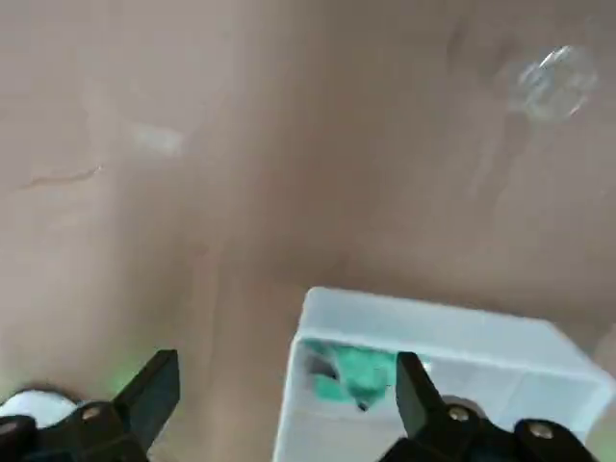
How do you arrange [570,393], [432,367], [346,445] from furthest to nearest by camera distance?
[346,445] > [432,367] > [570,393]

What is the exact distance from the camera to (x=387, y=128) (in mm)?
364

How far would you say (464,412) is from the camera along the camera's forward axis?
0.309 ft

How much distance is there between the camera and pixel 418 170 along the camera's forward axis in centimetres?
38.1

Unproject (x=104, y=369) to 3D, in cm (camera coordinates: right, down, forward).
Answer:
(-29.6, 19.2, 53.4)

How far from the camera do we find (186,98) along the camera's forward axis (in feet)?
1.182

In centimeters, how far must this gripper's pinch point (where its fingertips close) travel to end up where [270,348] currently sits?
36.1

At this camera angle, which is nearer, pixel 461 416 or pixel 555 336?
pixel 461 416

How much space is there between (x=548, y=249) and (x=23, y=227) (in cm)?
60.3

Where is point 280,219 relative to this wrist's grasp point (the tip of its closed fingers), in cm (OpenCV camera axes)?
(-2.4, -6.9, 25.8)

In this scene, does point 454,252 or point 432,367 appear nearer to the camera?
point 454,252

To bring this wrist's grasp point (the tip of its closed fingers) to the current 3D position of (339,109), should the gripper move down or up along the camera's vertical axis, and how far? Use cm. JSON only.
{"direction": "up", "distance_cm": 17.3}

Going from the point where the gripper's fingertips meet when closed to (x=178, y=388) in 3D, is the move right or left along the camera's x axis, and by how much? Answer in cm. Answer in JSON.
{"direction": "left", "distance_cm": 4.2}

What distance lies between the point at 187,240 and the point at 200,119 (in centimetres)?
13.9

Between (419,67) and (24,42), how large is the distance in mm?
366

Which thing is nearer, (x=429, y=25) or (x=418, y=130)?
(x=429, y=25)

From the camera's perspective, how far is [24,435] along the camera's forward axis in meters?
0.092

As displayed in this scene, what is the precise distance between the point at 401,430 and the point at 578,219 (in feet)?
1.218

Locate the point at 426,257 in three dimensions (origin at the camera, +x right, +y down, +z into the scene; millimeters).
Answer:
(134, 24, 425)

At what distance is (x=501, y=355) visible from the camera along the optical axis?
0.384 m

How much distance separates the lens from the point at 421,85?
13.55 inches

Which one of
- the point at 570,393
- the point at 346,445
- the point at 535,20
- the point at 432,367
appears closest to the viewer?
the point at 535,20

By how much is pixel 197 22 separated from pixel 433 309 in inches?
15.56

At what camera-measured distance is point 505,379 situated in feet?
1.629

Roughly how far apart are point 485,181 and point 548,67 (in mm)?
112

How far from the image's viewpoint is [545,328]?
1.455ft

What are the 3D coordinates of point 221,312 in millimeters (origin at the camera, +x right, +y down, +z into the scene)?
(-112, 97, 476)
